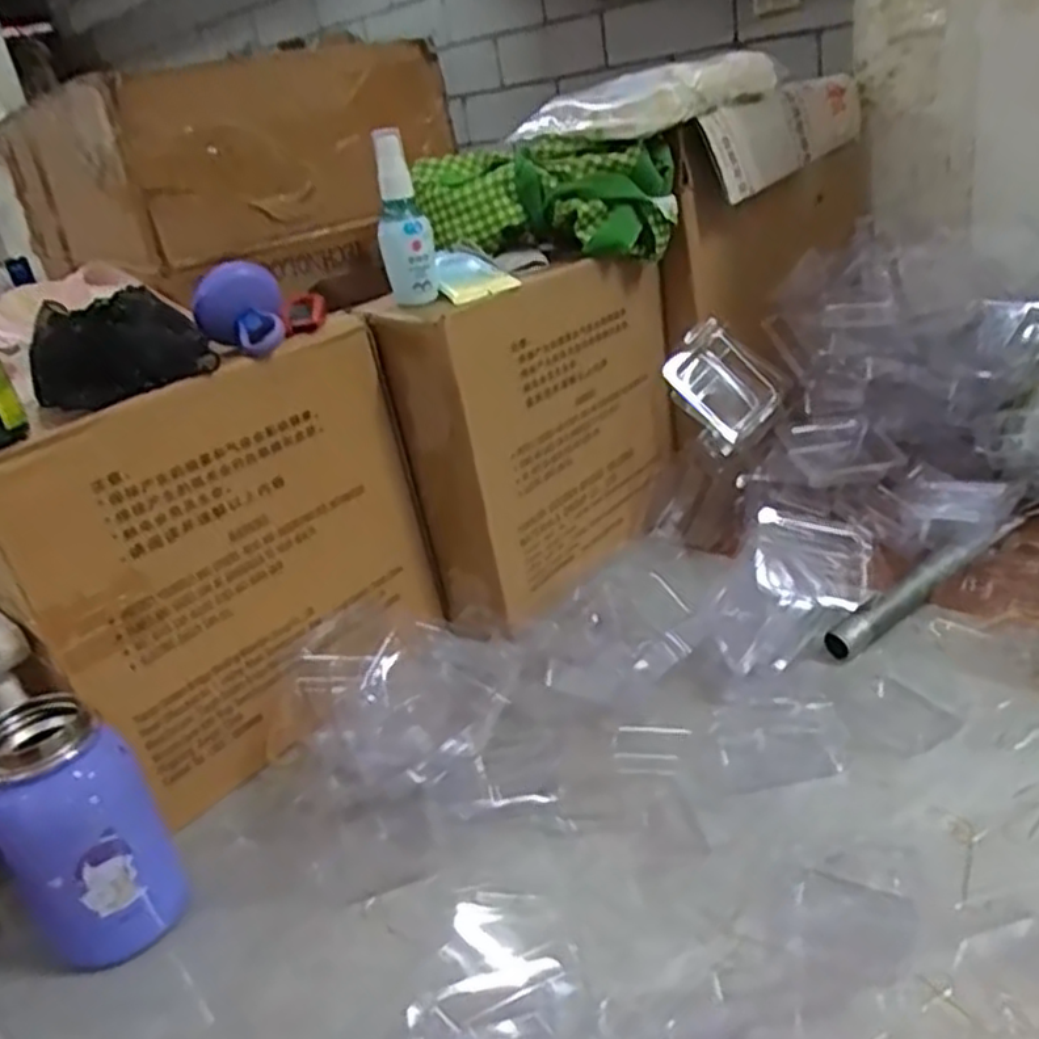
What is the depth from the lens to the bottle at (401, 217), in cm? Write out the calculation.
Opposite edges: (383, 127), (419, 306)
Real size parallel to the image plane ≈ 13.3 cm
Size in pixels = √((419 - 383)² + (306 - 127)²) = 183 px
Focal length ≈ 880 px
Distance = focal length × real size / size in pixels = 880 × 13.3 / 183 = 64.0 cm
